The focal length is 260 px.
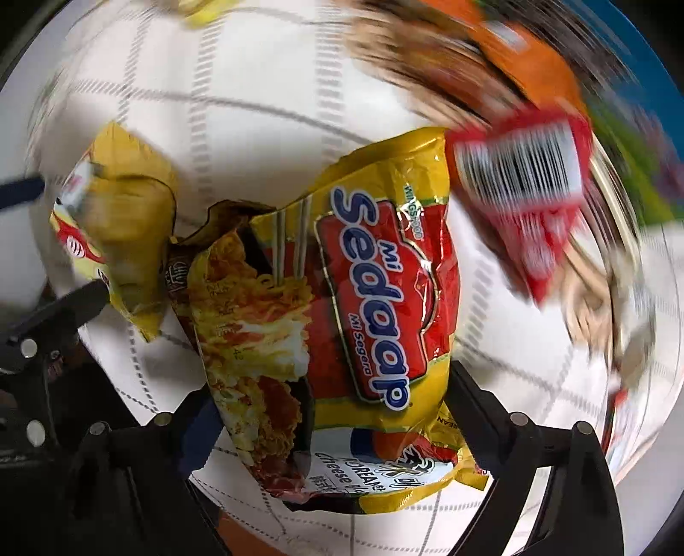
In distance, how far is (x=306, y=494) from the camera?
9.7 cm

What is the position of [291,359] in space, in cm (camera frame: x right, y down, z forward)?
(-1.3, 2.1, 7.8)

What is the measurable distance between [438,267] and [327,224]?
0.111ft

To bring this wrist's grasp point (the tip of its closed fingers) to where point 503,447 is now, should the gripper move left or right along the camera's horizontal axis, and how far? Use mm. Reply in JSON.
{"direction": "right", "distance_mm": 53}

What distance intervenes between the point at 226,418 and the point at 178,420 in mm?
21

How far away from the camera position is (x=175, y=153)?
0.086 meters

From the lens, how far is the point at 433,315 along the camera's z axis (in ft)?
0.239

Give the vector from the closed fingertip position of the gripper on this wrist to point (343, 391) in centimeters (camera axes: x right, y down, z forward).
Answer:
(0.1, -0.6, -5.4)

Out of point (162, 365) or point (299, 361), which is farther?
point (162, 365)

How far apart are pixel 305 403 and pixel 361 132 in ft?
0.314

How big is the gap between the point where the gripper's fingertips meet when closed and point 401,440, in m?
0.058

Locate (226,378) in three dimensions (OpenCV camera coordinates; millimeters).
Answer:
(-38, 30, 83)

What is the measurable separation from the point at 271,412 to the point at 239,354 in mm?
23

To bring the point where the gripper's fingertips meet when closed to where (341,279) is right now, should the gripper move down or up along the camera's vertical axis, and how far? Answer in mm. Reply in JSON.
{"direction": "up", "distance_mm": 40}

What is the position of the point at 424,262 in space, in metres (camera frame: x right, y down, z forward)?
(0.025, -0.008, 0.069)

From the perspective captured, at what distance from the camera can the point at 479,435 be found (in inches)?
2.84

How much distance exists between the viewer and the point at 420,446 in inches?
3.27

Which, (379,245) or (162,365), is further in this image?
(162,365)

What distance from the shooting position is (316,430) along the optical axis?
3.14 inches

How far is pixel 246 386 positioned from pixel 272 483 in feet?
0.179

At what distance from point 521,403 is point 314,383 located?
0.128 m

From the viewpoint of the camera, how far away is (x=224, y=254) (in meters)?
0.076

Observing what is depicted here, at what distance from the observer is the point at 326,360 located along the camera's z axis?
0.249ft

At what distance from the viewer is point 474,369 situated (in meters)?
0.111

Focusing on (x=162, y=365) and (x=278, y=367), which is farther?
(x=162, y=365)
